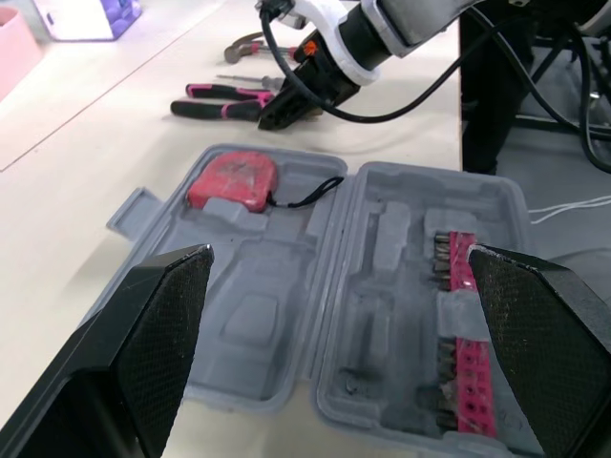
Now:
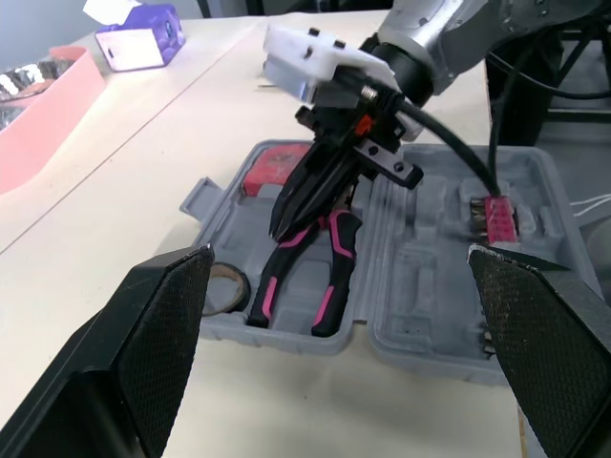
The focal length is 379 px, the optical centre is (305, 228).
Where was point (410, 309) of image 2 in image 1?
[361, 364]
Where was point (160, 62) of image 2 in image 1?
[109, 35]
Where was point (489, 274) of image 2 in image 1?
on the gripper
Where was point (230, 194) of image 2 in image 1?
[171, 206]
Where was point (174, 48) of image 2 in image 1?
[127, 20]
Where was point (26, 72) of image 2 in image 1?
out of view
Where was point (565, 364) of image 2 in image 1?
on the gripper
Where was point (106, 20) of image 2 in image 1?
out of view
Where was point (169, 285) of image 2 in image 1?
on the gripper
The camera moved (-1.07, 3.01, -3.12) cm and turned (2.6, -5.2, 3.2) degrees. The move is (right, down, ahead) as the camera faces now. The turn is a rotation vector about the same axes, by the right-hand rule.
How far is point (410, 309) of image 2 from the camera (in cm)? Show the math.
Match in image 1: (361, 364)
Lens distortion: small
Corrected for the turn = (361, 364) rotated by (-2.6, 5.2, -3.2) degrees = (406, 382)
Disparity in y = 382 - 309 = 73 px
Pixels from centre = 382 - 228 = 154 px
Depth = (focal length * move down - pixels from centre * move ahead) / disparity = (379 * 3.01 - 154 * (-3.12)) / 73 = (1140.79 - (-480.48)) / 73 = 1621.27 / 73 = 22.2 cm
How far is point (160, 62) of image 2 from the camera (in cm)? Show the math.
Match in image 1: (109, 35)
Lens distortion: small
Corrected for the turn = (109, 35) rotated by (-2.6, 5.2, -3.2) degrees = (145, 73)
Disparity in x = 145 - 160 = -15 px
Pixels from centre = 145 - 305 = -160 px
Depth = (focal length * move right - pixels from centre * move ahead) / disparity = (379 * (-1.07) - (-160) * (-3.12)) / (-15) = (-405.53 - 499.2) / (-15) = -904.73 / (-15) = 60.3 cm
